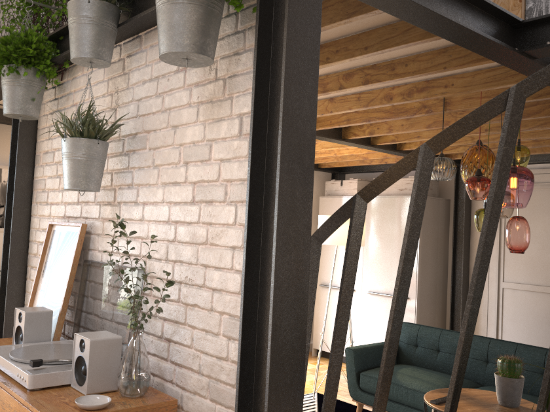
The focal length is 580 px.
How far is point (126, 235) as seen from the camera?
6.79 ft

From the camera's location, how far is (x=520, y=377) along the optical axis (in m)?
3.37

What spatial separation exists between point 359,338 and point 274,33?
5.52 meters

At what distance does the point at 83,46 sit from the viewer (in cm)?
227

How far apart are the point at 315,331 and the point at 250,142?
19.3 feet

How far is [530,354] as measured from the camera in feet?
14.4

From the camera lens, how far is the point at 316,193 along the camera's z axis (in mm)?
7643

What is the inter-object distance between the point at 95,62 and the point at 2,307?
5.64ft

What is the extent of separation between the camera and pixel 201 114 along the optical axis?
2030 millimetres

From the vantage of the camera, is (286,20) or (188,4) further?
(188,4)

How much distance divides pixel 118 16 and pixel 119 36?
14cm

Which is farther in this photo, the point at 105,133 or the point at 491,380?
the point at 491,380

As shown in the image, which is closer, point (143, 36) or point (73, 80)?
point (143, 36)

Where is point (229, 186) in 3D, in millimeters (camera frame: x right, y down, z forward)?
(-148, -65, 1883)

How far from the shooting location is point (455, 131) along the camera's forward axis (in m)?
1.49

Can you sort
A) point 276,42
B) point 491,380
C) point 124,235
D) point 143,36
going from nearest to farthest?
1. point 276,42
2. point 124,235
3. point 143,36
4. point 491,380

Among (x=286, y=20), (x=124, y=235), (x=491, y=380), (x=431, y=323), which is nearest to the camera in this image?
(x=286, y=20)

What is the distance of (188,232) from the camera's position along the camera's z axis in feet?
6.70

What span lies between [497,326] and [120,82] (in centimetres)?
499

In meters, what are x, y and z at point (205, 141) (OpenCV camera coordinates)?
(-0.24, -0.22, 2.00)

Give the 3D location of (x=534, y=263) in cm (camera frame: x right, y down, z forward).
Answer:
(259, 58, 586)

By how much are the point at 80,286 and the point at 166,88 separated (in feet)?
3.29

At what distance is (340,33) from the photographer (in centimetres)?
273
